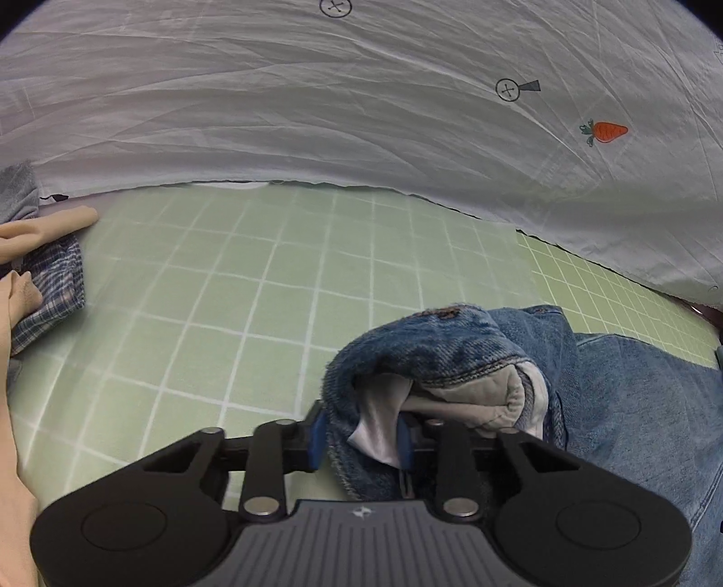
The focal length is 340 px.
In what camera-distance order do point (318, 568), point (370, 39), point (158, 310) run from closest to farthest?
point (318, 568)
point (158, 310)
point (370, 39)

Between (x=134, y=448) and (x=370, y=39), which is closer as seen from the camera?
(x=134, y=448)

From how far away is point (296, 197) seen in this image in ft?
0.96

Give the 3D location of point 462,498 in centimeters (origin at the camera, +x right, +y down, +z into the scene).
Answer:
(2.1, 3.5, 6.2)

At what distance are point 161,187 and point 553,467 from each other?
355 millimetres

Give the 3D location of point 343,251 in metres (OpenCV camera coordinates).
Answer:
(-0.013, -0.063, 0.261)

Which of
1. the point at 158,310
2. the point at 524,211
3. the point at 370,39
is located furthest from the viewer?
the point at 524,211

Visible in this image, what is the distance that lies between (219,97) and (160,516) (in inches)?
12.79

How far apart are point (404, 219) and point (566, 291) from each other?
0.19 meters

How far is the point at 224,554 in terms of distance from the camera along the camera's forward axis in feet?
0.15

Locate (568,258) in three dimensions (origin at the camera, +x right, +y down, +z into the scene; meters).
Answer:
(0.267, -0.094, 0.372)

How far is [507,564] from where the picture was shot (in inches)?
1.72

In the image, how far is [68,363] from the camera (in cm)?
14.6

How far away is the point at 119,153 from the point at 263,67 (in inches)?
6.40

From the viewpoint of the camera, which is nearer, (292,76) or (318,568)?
(318,568)

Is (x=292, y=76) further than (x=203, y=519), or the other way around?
(x=292, y=76)

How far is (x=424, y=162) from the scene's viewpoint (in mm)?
318

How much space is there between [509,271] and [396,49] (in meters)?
0.24

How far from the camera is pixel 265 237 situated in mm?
250

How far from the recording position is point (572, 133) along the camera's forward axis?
27.7 centimetres

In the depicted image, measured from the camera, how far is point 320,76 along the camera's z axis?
0.24m

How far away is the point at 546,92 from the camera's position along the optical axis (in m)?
0.25

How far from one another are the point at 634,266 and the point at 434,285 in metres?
0.40
